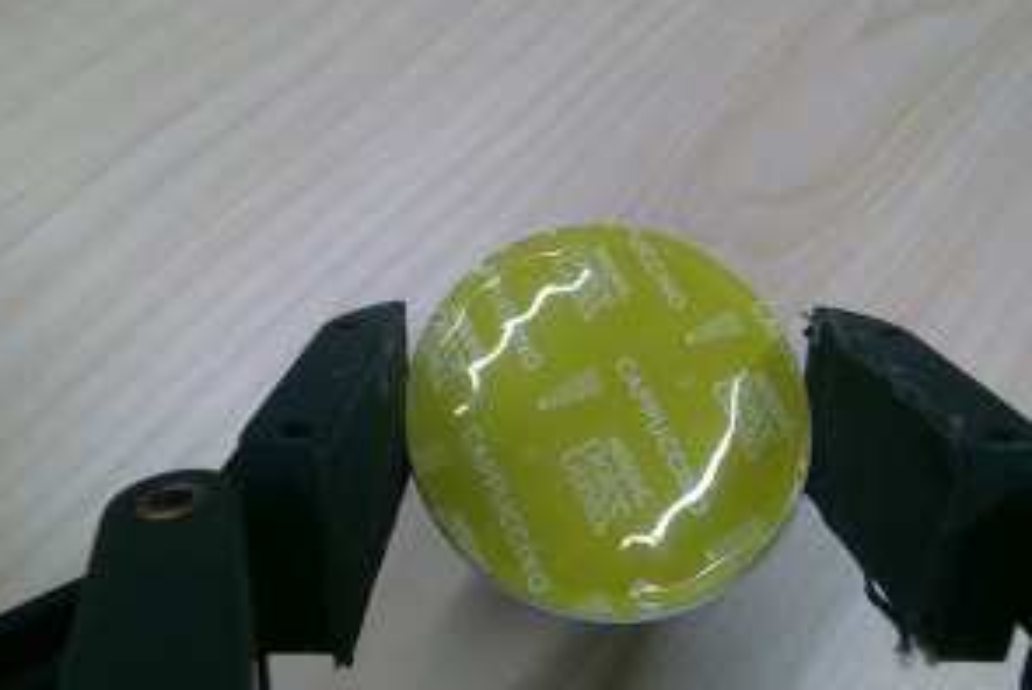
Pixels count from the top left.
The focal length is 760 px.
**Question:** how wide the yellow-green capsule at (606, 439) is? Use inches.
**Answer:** 1.8 inches

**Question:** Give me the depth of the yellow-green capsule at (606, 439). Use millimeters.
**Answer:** 84 millimeters

